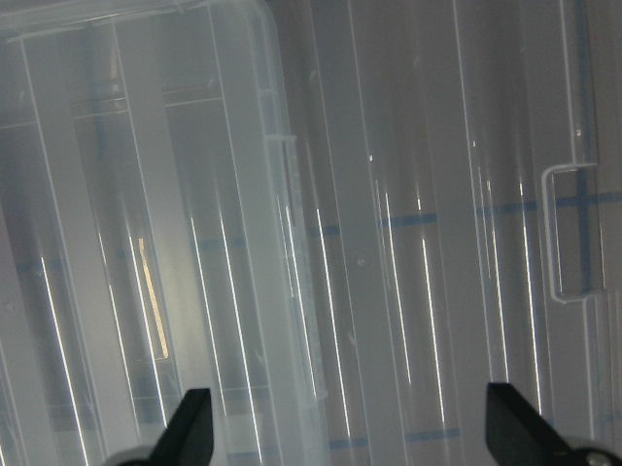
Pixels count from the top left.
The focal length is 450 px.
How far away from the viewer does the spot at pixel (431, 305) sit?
480mm.
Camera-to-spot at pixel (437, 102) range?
447mm.
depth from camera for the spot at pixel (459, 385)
493mm.
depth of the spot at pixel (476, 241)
468mm.
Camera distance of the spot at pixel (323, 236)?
472mm.
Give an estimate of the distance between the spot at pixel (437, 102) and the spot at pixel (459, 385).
303mm.
